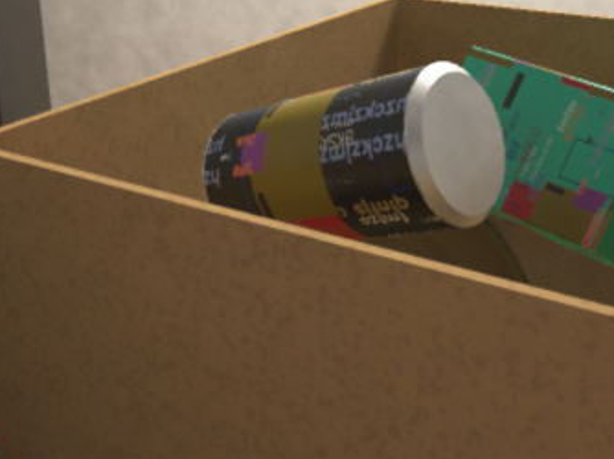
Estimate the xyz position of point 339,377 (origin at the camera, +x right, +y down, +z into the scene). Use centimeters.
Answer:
(1.2, 5.1, 34.9)

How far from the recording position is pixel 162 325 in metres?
0.393

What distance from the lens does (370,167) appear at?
37.0cm

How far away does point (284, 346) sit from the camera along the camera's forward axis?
0.359 metres

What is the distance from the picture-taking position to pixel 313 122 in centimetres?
39.4

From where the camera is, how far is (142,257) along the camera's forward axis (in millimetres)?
386

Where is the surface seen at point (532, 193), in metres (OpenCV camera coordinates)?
(0.115, -0.018, 0.495)

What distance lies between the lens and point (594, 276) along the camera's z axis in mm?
661

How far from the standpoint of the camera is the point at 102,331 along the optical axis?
41.7 centimetres

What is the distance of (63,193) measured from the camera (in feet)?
1.311
